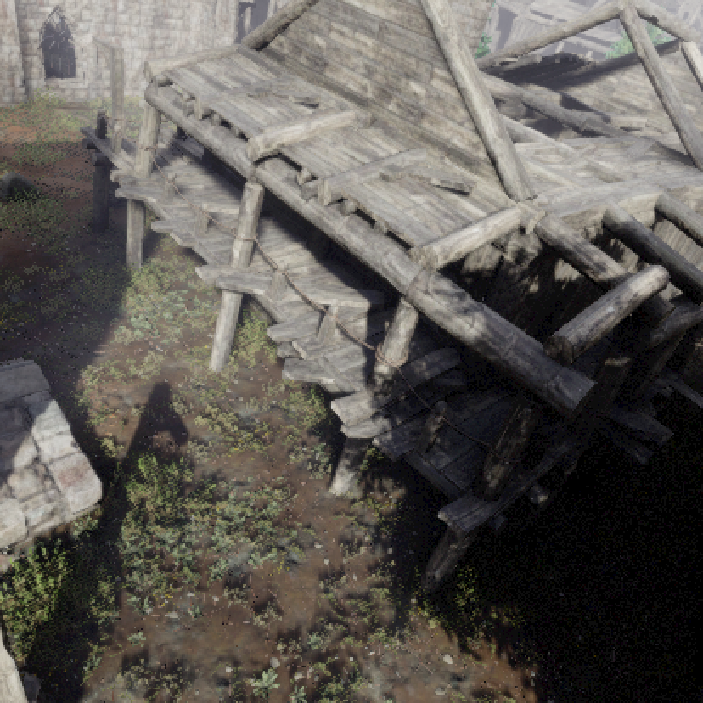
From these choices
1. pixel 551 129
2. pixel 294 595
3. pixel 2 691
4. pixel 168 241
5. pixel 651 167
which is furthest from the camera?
pixel 551 129

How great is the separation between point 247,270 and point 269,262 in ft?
2.04

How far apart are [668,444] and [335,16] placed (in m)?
12.6

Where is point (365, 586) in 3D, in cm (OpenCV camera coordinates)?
(23, 401, 929)

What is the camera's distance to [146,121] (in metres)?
12.8

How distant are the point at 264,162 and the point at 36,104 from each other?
19.6 metres

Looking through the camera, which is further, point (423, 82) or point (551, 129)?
point (551, 129)

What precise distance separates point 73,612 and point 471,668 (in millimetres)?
6079

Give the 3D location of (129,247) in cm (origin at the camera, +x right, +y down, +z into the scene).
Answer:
(-608, -286, 1472)

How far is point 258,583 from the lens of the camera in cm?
898

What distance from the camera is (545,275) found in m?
10.2

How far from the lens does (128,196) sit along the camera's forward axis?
12761mm

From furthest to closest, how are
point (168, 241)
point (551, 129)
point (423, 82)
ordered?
point (551, 129) > point (168, 241) > point (423, 82)

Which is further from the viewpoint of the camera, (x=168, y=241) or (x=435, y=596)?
(x=168, y=241)

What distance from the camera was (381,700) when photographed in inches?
313

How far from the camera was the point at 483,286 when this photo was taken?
9893 mm

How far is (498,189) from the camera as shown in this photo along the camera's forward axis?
9333mm

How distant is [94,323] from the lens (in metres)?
13.4

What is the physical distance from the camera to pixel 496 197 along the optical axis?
9.28m

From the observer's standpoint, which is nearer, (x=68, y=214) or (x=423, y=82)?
(x=423, y=82)

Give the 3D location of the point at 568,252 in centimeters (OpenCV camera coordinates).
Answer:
(344, -159, 875)

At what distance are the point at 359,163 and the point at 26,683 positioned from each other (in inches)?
351

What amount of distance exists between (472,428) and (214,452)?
16.5 ft
